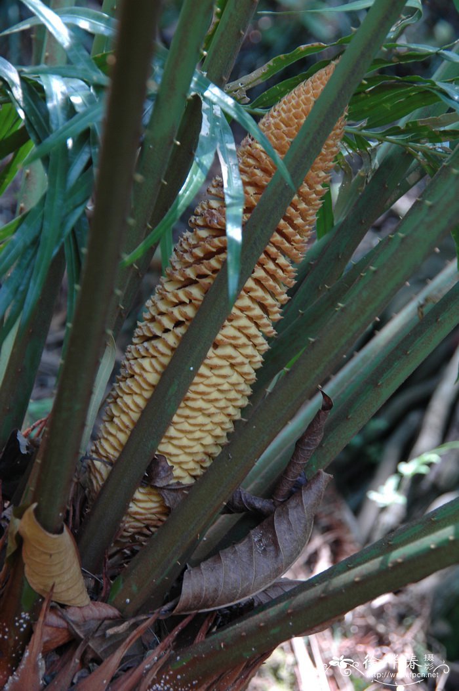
Measure the width of the large scaled cone at (234,335) from the image. Roughly is fine. Reply in plain English.

Maybe 0.06 m.

How big is the large scaled cone at (234,335) along its longest side? Roughly is fine. Reply in plain English.

I'd put the large scaled cone at (234,335) at 0.26 m.

How far off is the dried brown leaf at (254,555) from whoever took this picture? Roughly is fine. Reply in plain English.

Approximately 0.51 m.

